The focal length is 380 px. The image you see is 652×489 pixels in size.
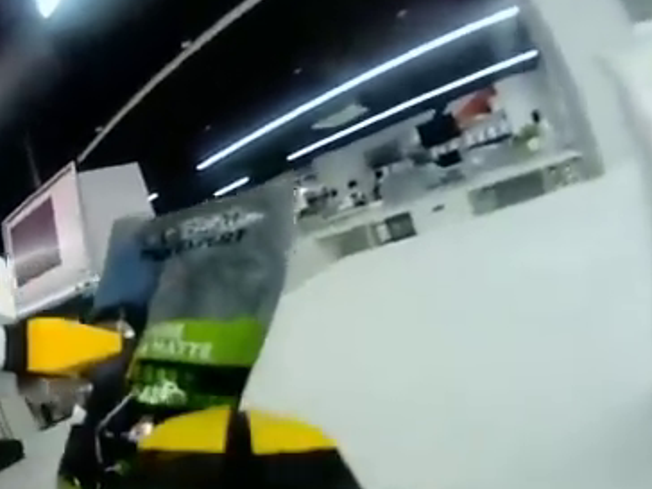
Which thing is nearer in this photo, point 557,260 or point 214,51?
point 557,260

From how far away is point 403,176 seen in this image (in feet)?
16.769

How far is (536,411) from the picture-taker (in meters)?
0.200

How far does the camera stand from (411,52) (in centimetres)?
427.2

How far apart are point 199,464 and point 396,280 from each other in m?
0.622

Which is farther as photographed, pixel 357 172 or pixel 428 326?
pixel 357 172

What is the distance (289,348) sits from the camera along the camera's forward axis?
507 mm

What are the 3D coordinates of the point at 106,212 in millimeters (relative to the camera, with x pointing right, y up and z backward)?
(-2812, 436, -4268)

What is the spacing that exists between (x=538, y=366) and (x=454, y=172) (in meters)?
5.018

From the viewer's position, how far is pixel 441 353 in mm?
340

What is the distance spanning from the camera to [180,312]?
0.486ft

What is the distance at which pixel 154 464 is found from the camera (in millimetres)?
77

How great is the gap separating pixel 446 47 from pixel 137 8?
12.154 feet

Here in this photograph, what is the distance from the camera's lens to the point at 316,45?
3.771 meters

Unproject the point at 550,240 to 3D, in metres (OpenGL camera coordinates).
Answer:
(0.370, 0.007, -0.533)

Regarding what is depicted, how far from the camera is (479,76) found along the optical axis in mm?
4661

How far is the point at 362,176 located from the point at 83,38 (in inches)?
155.76

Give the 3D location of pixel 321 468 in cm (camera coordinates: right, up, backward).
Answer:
(0.2, -5.7, -8.5)

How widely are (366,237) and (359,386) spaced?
310.5 cm

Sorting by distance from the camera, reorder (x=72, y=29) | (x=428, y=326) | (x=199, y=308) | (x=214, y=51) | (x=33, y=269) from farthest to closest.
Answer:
(x=214, y=51)
(x=72, y=29)
(x=33, y=269)
(x=428, y=326)
(x=199, y=308)

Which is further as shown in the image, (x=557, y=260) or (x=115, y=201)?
(x=115, y=201)

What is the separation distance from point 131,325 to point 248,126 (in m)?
5.419

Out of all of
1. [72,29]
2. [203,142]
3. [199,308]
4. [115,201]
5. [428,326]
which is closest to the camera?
[199,308]
